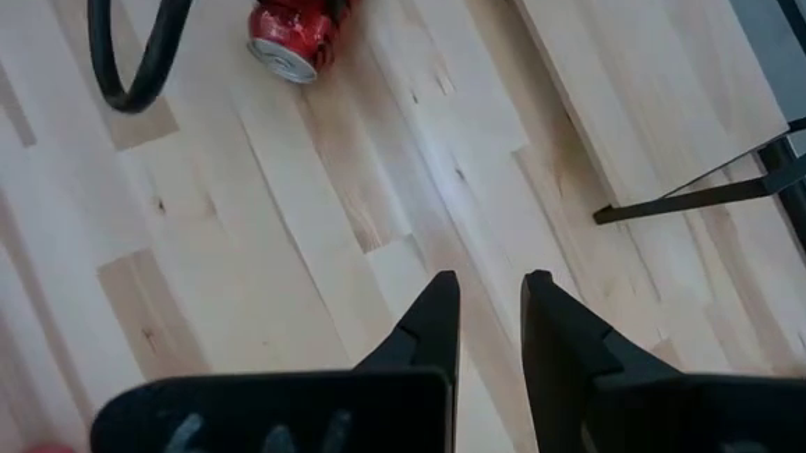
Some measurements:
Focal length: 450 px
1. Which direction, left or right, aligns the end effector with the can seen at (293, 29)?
Left
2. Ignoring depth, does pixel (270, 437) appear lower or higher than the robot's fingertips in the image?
Lower
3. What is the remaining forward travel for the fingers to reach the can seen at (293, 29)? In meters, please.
Around 0.232 meters
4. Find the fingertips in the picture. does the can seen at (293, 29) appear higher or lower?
Higher
